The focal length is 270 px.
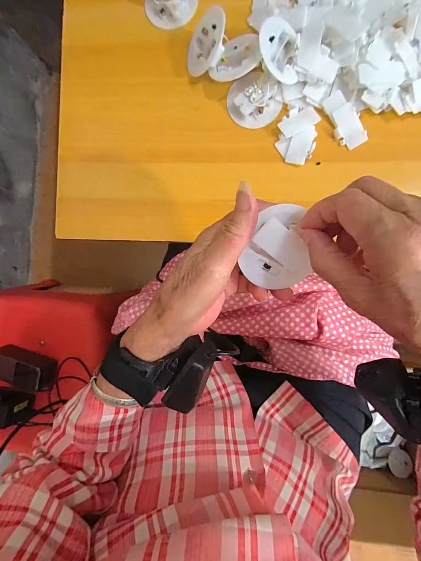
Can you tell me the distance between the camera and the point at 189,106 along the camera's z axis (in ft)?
1.12

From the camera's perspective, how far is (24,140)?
82.9 centimetres

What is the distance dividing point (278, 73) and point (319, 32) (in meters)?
0.06

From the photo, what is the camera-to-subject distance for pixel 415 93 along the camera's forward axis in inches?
11.72

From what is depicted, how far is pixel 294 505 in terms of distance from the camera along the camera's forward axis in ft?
0.84

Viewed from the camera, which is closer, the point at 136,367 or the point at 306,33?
the point at 136,367

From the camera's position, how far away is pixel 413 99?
0.30 metres

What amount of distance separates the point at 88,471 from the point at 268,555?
0.16m

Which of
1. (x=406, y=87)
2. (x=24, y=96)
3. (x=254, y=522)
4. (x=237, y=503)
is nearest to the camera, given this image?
(x=254, y=522)

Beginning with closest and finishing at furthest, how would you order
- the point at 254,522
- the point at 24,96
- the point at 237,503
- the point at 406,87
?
1. the point at 254,522
2. the point at 237,503
3. the point at 406,87
4. the point at 24,96

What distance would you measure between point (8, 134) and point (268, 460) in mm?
1016

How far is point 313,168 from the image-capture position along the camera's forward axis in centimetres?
32.5

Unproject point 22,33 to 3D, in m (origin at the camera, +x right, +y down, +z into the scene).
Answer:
(-0.527, -0.694, 0.757)

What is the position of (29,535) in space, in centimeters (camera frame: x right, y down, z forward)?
(-12.4, 17.5, 18.5)

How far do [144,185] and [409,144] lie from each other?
12.60 inches

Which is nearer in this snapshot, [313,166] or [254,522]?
[254,522]

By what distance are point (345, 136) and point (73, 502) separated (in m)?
0.45

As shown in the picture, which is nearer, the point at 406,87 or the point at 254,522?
the point at 254,522

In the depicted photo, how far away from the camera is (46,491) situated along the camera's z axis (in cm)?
20.2

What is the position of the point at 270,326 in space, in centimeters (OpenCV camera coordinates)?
(7.4, 5.6, 32.9)

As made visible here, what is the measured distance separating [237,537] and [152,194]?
336 millimetres

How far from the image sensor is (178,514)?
0.21m

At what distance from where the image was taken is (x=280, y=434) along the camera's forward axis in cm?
30.8
